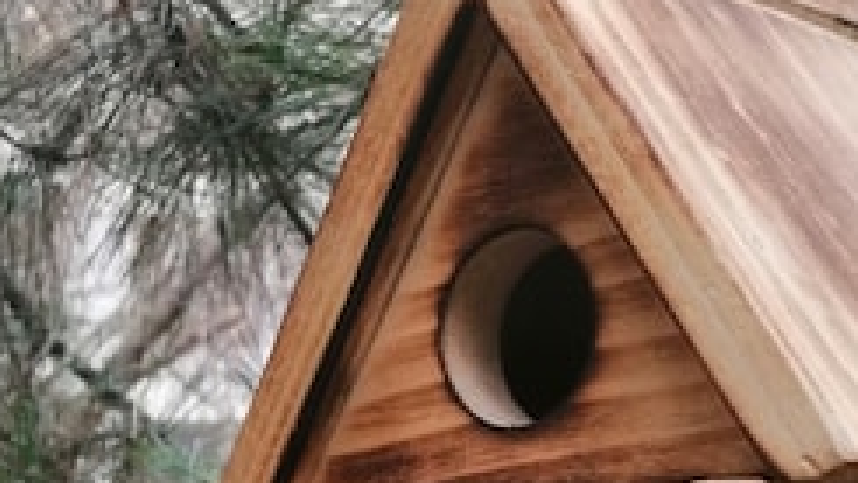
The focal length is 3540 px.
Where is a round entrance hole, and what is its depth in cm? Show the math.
Location: (516, 327)
Edge pixels: (499, 425), (537, 229)
Span in the image = sqrt((537 - 499)**2 + (425 - 229)**2) = 200 px
True span ~ 4.2 cm
Depth = focal length * true span / span in the image = 3540 * 4.2 / 200 = 74.3 cm
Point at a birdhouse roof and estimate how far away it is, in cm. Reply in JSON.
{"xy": [737, 215], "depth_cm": 63.1}
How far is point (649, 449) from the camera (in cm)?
63.5
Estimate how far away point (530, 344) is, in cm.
76.0
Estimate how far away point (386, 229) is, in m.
0.679
